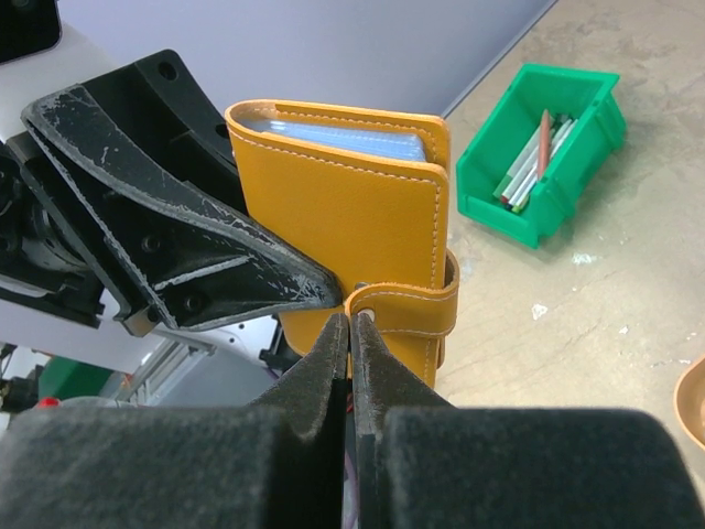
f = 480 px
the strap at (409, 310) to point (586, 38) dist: 61.3 centimeters
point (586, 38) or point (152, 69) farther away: point (586, 38)
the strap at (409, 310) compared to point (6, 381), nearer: the strap at (409, 310)
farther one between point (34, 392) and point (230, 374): point (34, 392)
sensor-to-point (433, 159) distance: 13.3 centimeters
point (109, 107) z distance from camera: 17.5 centimeters
